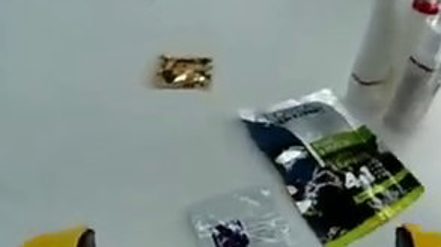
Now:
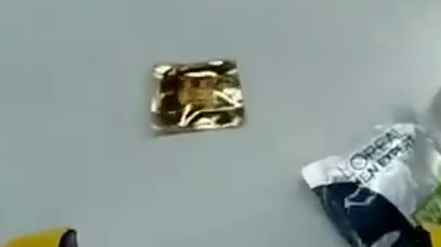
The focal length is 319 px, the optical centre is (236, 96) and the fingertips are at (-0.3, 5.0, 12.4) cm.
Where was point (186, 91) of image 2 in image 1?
[177, 69]
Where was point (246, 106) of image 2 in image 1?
[213, 80]
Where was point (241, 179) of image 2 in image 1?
[200, 113]
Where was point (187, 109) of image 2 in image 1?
[175, 78]
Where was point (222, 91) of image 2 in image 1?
[199, 72]
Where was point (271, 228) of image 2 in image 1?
[213, 137]
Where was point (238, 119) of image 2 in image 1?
[207, 86]
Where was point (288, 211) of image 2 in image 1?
[225, 130]
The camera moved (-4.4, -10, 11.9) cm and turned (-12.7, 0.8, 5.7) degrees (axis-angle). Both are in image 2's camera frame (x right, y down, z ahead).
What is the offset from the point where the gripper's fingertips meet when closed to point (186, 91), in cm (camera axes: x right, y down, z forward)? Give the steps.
In image 1: (177, 69)
Lens distortion: small
Corrected for the turn = (177, 69) rotated by (12.7, -0.8, -5.7) degrees = (164, 2)
Disparity in y = 2 - 91 = -89 px
Pixels from centre = 2 - 96 = -94 px
Depth = (focal length * move down - pixels from centre * move ahead) / disparity = (319 * (-10) - (-94) * 11.9) / (-89) = (-3190 - (-1118.6)) / (-89) = -2071.4 / (-89) = 23.3 cm
Right of the camera = (x - centre x) * depth / focal length = (186 - 236) * 23.3 / 319 = -3.7 cm
Down from the camera = (y - centre y) * depth / focal length = (91 - 96) * 23.3 / 319 = -0.4 cm
From the fingertips = (right, down, depth) - fingertips = (-3.7, -0.4, 23.3) - (-0.3, 5.0, 12.4) = (-3.4, -5.4, 10.9) cm
Between the fingers? no
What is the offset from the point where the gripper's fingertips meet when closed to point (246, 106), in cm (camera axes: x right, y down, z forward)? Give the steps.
In image 1: (213, 80)
Lens distortion: small
Corrected for the turn = (213, 80) rotated by (12.7, -0.8, -5.7) degrees = (202, 10)
Disparity in y = 10 - 106 = -96 px
Pixels from centre = 10 - 96 = -86 px
Depth = (focal length * move down - pixels from centre * move ahead) / disparity = (319 * (-10) - (-86) * 11.9) / (-96) = (-3190 - (-1023.4)) / (-96) = -2166.6 / (-96) = 22.6 cm
Right of the camera = (x - centre x) * depth / focal length = (246 - 236) * 22.6 / 319 = 0.7 cm
Down from the camera = (y - centre y) * depth / focal length = (106 - 96) * 22.6 / 319 = 0.7 cm
From the fingertips = (right, down, depth) - fingertips = (0.7, 0.7, 22.6) - (-0.3, 5.0, 12.4) = (1.0, -4.3, 10.2) cm
Between the fingers? no
